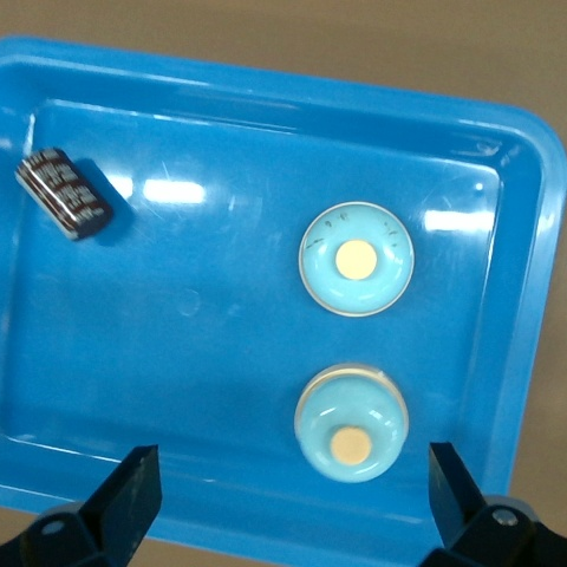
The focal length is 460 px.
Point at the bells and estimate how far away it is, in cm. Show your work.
Position in the image: (356, 291)
Opposite edges: (299, 259), (412, 259)
Apparent size = 412 − 299 = 113 px
True size ≈ 5.9 cm
Distance = focal length × true size ÷ apparent size = 460 × 5.9 ÷ 113 = 24.0 cm
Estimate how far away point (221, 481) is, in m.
0.281
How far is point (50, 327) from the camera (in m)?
0.284
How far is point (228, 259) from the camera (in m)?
0.273
